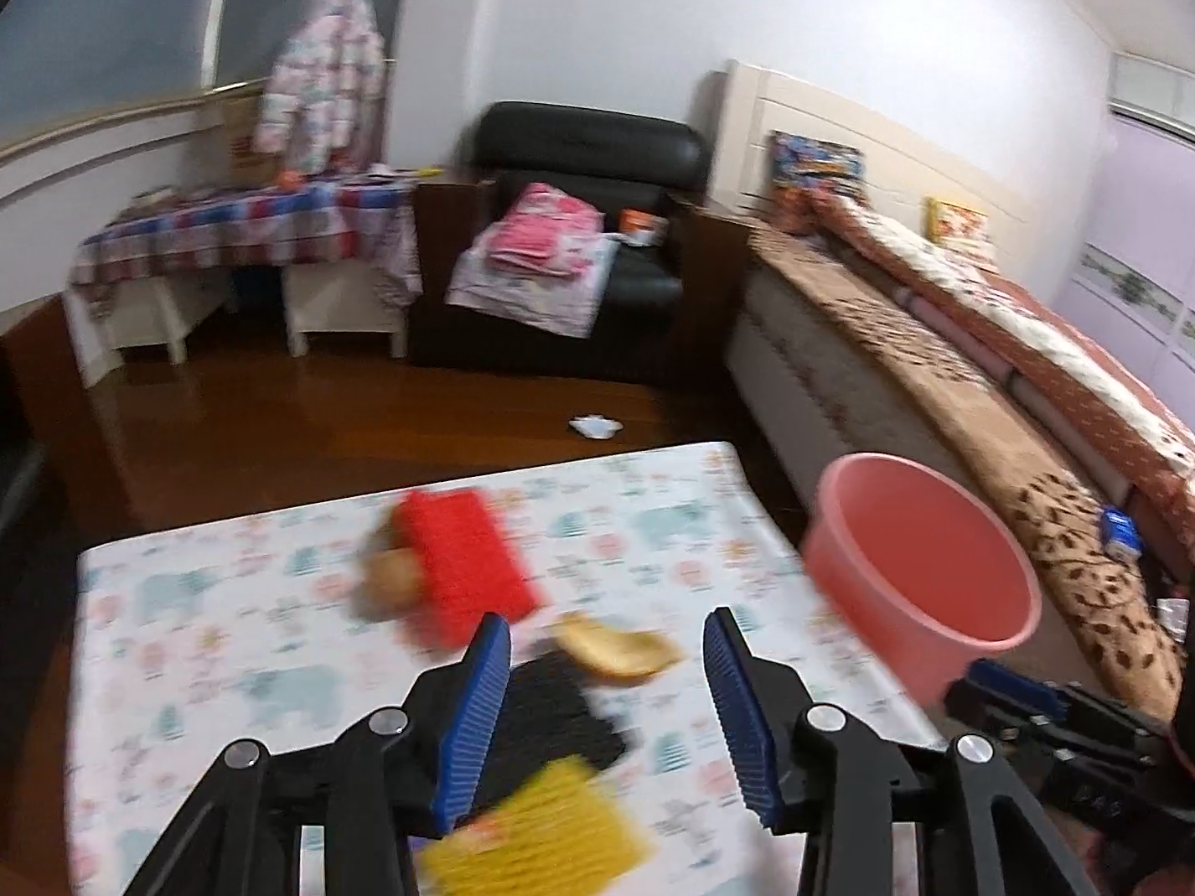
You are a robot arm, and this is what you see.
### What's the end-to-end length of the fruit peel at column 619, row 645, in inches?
2.6 in

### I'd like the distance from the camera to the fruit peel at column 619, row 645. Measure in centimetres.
28.1 cm

